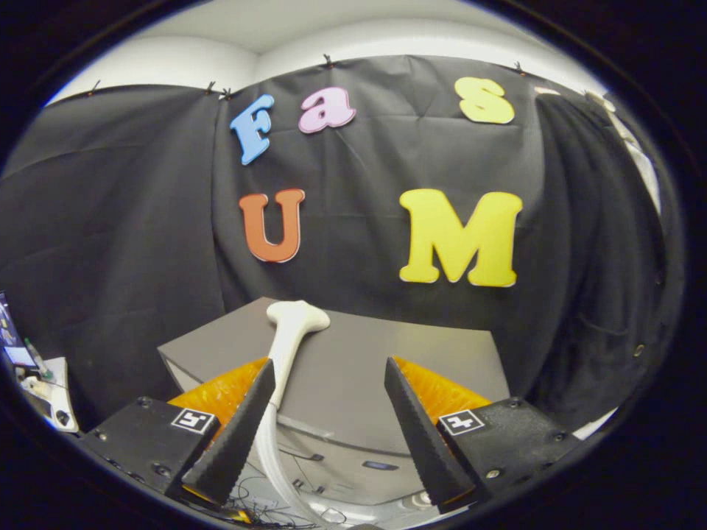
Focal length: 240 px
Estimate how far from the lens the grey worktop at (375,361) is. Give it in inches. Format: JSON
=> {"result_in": 12.7}
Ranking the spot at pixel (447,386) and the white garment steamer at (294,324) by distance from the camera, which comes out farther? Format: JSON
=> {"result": "white garment steamer at (294,324)"}
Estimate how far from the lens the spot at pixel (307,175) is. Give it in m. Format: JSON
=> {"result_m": 0.728}
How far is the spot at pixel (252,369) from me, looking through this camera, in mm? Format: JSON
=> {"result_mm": 123}
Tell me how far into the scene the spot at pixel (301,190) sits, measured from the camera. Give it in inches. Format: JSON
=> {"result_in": 29.2}
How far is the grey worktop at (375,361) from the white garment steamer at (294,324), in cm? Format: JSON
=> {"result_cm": 13.9}
